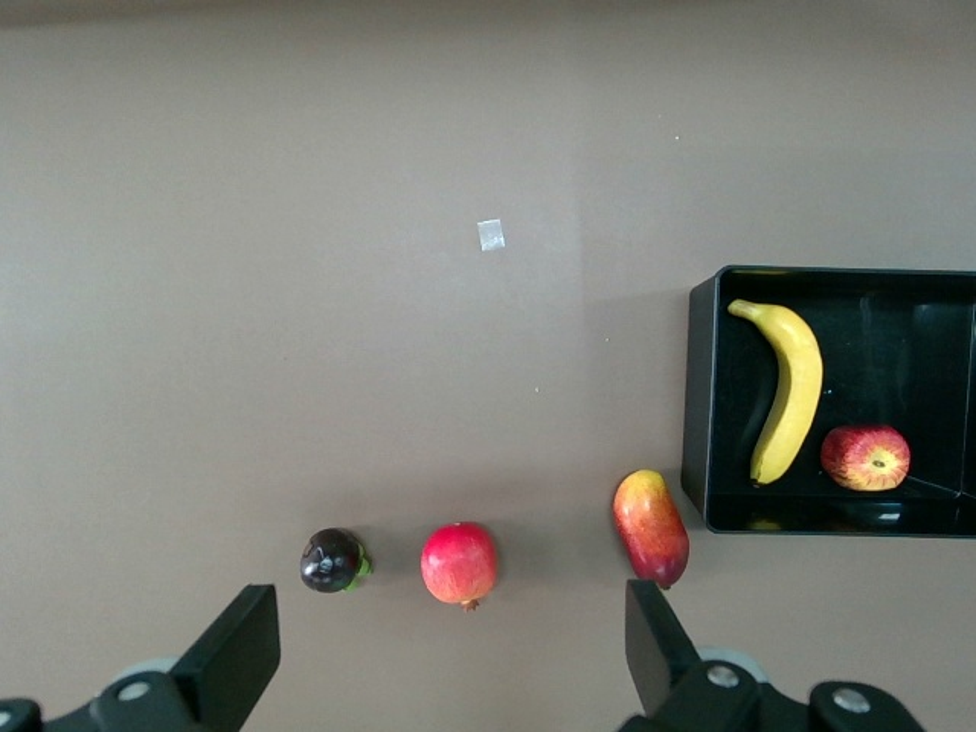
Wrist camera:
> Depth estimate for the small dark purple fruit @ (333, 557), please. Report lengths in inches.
~23.0 inches.
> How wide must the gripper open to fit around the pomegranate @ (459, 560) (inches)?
~2.9 inches.
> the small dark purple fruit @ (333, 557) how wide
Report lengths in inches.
~2.7 inches.
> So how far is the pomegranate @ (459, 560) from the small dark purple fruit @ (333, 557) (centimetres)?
~12.7 centimetres.
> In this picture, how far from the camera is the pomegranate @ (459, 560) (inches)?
~22.4 inches.
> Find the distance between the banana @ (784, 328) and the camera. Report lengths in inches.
~22.9 inches.
